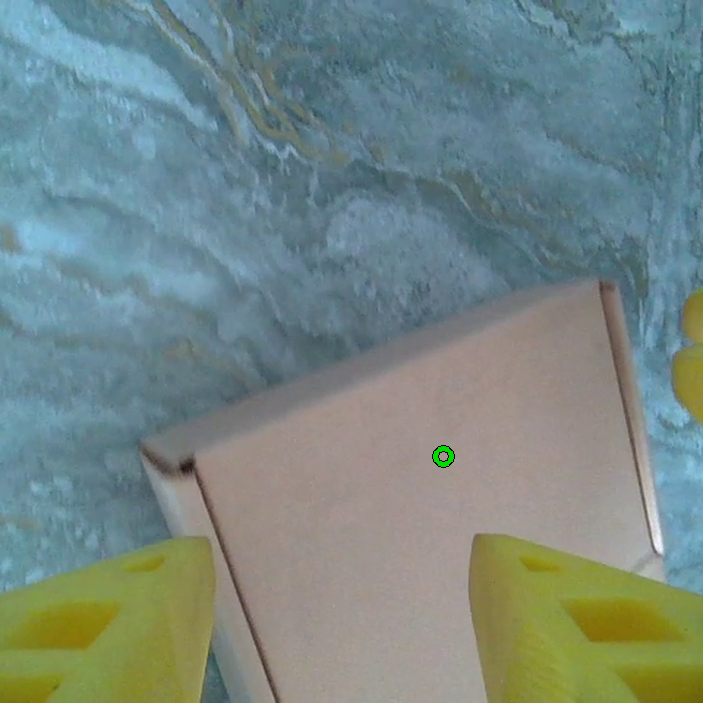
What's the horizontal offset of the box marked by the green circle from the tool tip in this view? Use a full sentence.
For the fingers to line up with the box marked by the green circle, the hand should shift 1.1 inches to the right.
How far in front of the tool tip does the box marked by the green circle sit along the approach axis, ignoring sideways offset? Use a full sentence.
Projected onto the approach axis, the distance from the fingertips to the box marked by the green circle comes to 2.3 inches.
